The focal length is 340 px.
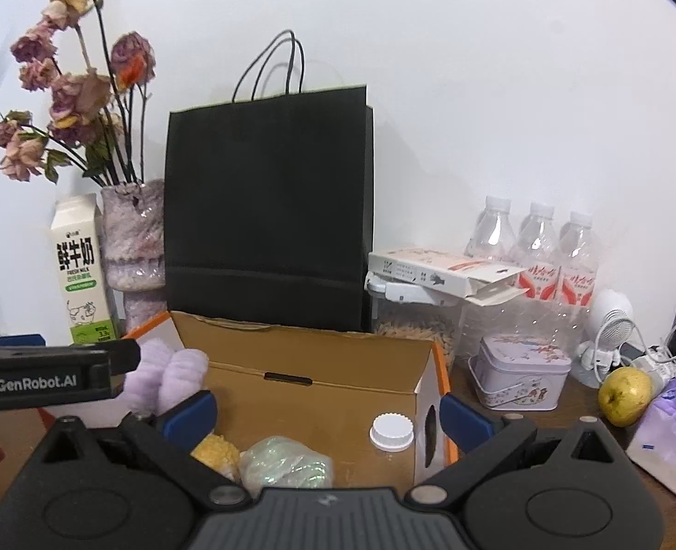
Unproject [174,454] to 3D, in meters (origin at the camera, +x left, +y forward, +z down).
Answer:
(0.036, 0.062, 0.039)

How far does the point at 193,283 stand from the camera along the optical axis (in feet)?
1.29

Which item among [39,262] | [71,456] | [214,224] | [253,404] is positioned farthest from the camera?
[39,262]

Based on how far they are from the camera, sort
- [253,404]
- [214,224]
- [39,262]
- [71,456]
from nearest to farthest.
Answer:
[71,456], [253,404], [214,224], [39,262]

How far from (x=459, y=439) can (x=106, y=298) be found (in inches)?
19.19

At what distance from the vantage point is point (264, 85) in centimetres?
42.8

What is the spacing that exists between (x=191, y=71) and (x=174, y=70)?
0.119ft

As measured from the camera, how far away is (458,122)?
39.6 centimetres

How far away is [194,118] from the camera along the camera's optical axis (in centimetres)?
35.4

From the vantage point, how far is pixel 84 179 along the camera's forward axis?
0.52m

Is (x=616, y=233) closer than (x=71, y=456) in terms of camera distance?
No

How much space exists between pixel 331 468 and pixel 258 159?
0.30 meters

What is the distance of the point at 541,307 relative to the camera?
379 millimetres

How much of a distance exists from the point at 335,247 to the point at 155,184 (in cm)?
25.0

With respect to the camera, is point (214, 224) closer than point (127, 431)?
No

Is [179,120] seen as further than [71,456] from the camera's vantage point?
Yes

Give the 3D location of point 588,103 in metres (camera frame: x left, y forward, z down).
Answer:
(-0.350, 0.341, -0.253)

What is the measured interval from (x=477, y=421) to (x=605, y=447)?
45 mm

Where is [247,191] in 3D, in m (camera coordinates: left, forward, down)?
(0.097, 0.358, -0.092)

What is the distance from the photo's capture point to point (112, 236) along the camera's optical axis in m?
0.39

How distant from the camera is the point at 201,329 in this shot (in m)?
0.39

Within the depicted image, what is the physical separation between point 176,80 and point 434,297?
0.50 meters

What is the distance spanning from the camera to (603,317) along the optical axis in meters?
0.35
